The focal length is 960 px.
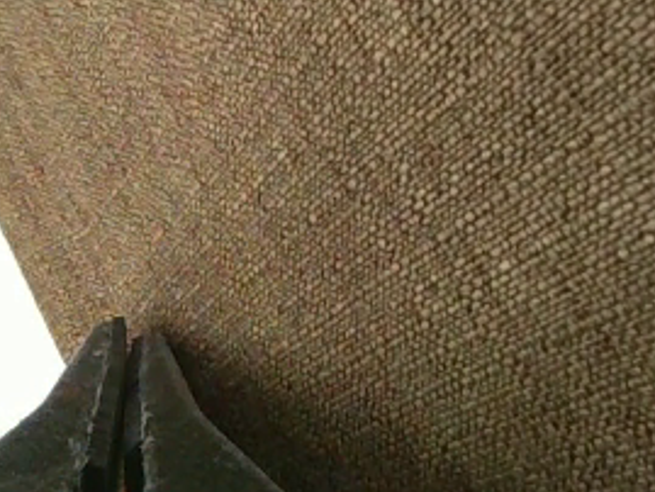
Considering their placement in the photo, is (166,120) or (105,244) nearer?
(166,120)

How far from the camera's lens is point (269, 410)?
132 millimetres

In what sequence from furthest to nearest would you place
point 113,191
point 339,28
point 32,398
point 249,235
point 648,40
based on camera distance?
point 32,398
point 113,191
point 249,235
point 339,28
point 648,40

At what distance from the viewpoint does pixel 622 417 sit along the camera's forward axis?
90 mm

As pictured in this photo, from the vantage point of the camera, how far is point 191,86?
12.5 cm

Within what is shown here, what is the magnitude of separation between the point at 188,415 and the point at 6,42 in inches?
3.49

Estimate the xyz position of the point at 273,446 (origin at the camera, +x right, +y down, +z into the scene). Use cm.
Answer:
(-0.8, 2.8, 13.4)

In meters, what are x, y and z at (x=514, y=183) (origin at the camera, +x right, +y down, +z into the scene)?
(0.017, -0.006, 0.092)

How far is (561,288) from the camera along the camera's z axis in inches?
3.58

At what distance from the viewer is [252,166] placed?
120 millimetres

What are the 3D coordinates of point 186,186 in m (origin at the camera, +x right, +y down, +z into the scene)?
(-0.020, -0.008, 0.132)

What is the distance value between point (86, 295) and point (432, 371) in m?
0.08

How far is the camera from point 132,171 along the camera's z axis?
141 mm

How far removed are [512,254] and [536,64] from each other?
18 mm

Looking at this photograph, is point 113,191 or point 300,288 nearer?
point 300,288

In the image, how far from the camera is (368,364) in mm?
114

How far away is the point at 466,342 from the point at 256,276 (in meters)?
0.03

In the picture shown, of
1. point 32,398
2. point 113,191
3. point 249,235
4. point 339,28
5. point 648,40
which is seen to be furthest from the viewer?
point 32,398

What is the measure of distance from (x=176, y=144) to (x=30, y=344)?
8.1cm

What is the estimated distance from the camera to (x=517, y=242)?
0.09 meters

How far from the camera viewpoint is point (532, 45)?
0.09m

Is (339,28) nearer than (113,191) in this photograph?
Yes
